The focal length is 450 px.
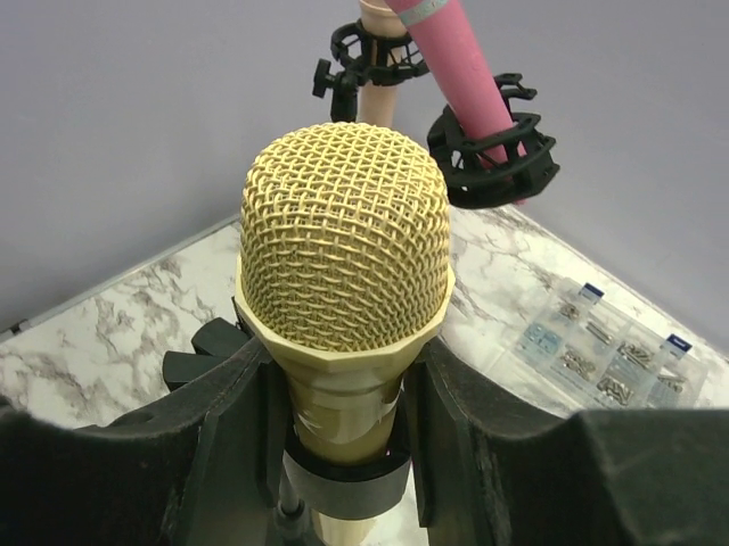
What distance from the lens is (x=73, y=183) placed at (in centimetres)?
49.5

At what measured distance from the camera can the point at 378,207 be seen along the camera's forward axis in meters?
0.075

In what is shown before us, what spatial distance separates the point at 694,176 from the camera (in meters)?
0.527

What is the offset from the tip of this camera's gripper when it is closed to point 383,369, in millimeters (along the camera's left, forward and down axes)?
(-9, -60, -1)

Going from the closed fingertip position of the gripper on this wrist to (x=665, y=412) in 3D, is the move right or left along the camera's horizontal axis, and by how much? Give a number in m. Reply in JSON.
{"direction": "right", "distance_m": 0.029}

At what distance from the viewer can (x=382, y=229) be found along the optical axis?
0.074m

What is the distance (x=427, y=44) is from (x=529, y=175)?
0.106 metres

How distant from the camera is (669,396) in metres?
0.536

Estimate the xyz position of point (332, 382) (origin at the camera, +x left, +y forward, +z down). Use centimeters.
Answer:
(0.7, 9.0, 2.2)

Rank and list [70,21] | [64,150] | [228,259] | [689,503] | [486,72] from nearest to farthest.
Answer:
[689,503] → [486,72] → [70,21] → [64,150] → [228,259]

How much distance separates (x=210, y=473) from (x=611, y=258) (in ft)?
2.344

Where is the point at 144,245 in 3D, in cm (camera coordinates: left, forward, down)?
(30.8, 61.3, -4.2)

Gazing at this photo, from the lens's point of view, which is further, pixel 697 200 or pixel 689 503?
pixel 697 200

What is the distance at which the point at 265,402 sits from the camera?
0.326 feet

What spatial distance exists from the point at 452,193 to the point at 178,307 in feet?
1.288

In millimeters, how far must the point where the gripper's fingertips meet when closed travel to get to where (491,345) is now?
457

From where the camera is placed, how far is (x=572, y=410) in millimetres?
525

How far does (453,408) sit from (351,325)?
23 mm

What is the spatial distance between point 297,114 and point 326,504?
2.078ft

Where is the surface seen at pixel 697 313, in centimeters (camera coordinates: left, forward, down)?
(-45.4, 60.8, 5.2)

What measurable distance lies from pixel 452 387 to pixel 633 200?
0.622m

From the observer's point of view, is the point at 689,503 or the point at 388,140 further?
the point at 388,140

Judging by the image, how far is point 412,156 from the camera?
8.5 cm

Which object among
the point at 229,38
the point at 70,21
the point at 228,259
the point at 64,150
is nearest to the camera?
the point at 70,21

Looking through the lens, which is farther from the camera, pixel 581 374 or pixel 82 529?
pixel 581 374

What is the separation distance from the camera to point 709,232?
547 millimetres

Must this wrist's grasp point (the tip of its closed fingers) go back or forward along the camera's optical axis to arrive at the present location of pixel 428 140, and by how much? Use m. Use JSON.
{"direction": "forward", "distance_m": 0.202}
